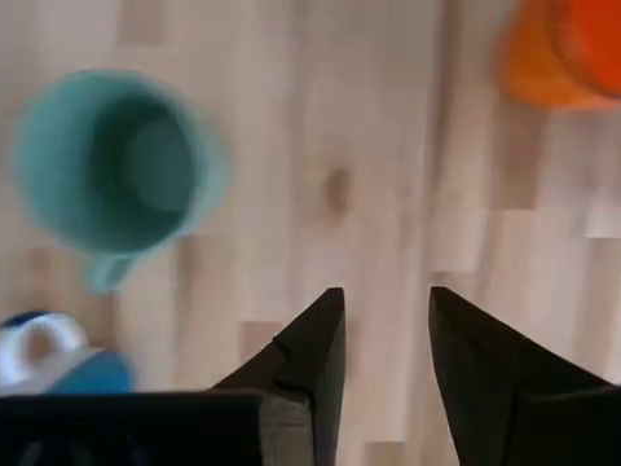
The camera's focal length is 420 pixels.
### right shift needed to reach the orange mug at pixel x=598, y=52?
yes

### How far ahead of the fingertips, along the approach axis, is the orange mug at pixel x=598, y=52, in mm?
118 mm

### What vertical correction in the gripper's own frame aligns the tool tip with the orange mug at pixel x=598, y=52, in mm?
67 mm up

